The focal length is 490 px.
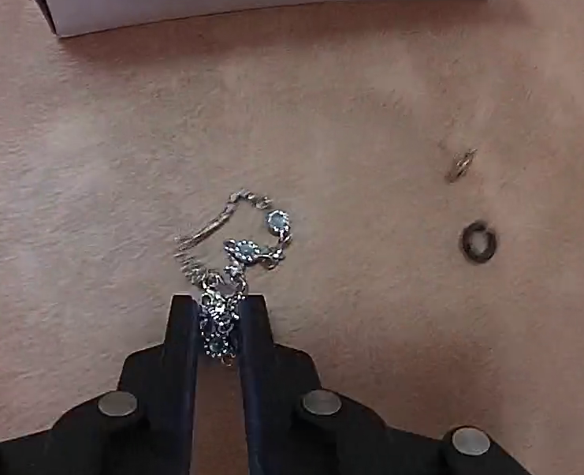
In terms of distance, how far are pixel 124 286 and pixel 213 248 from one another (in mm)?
27

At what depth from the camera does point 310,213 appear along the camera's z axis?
145mm

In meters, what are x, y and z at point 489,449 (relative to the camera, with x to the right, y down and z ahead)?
(0.035, 0.037, 0.074)

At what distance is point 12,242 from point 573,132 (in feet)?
0.704

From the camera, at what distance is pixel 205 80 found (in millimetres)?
147

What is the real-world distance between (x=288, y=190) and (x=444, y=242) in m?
0.054

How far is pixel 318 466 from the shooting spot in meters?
0.075

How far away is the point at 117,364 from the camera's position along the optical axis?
12.4 centimetres

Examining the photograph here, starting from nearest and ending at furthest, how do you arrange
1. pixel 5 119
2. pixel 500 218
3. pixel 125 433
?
pixel 125 433, pixel 5 119, pixel 500 218

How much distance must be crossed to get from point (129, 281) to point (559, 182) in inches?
6.34

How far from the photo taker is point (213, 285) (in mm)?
134

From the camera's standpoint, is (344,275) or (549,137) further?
(549,137)

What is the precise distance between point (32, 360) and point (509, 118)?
0.184 metres

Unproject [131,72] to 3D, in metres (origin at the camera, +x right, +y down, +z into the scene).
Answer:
(-0.051, -0.053, 0.142)

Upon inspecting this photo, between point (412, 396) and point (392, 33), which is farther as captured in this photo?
point (392, 33)

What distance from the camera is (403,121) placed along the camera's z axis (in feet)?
0.523

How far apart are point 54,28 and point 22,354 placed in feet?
0.338

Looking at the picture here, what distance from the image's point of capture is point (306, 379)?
0.314 feet

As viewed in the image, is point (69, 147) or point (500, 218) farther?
point (500, 218)

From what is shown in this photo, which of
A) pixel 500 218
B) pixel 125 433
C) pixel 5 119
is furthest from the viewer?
pixel 500 218

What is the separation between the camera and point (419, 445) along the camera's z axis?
0.264ft

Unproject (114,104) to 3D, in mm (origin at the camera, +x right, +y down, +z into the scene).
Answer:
(-54, -41, 138)

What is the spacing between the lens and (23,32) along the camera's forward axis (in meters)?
0.136
